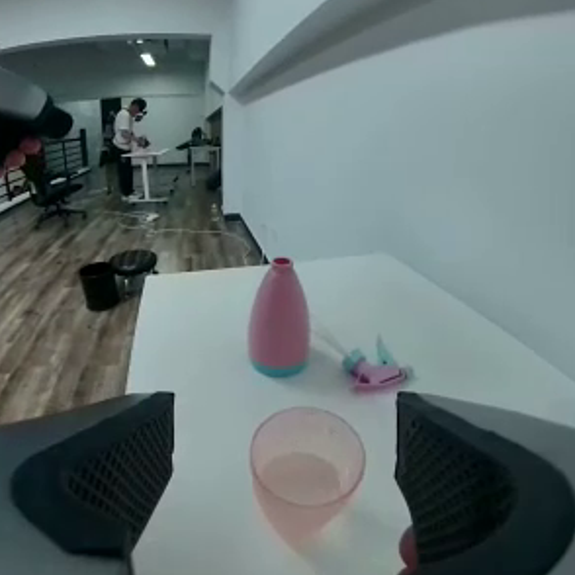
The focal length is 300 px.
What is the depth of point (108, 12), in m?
2.35
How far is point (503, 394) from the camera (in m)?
0.32
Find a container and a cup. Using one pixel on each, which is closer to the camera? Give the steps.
Container: pixel (278, 317), depth ≈ 34.3 cm
Cup: pixel (308, 470), depth ≈ 21.6 cm
Comparison: 21.6 < 34.3
Closer: cup
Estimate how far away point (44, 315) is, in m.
1.61
